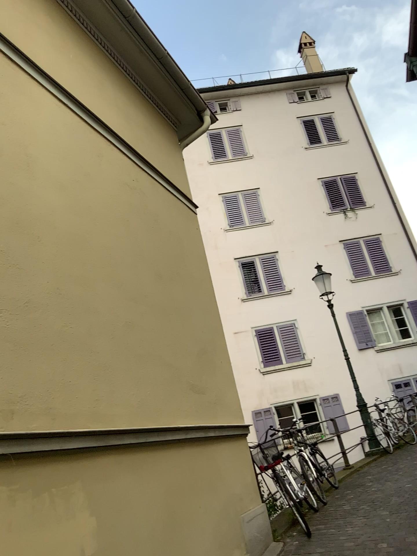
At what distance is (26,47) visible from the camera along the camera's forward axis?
380 centimetres

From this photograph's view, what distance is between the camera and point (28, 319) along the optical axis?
9.16 feet

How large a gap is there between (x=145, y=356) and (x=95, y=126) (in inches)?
89.8

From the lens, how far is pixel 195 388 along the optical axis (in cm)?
455

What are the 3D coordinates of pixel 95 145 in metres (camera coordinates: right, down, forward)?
(-1.07, -1.23, 4.35)

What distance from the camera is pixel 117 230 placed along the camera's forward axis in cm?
416

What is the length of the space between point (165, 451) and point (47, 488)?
129 cm

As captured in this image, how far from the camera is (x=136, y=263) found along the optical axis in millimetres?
4289

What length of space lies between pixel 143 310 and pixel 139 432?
1.12 meters

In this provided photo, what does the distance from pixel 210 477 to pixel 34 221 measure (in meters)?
2.69

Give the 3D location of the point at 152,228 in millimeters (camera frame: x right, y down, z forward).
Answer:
(-605, -512, 4910)

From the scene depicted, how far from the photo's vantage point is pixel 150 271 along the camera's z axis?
4.47m

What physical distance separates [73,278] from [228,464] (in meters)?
2.53

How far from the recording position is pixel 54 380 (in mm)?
2809

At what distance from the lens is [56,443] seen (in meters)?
2.59

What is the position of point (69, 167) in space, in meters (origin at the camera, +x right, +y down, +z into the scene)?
(-1.14, -0.89, 3.79)

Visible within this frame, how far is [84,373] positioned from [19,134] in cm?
177

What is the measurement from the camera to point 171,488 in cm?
353
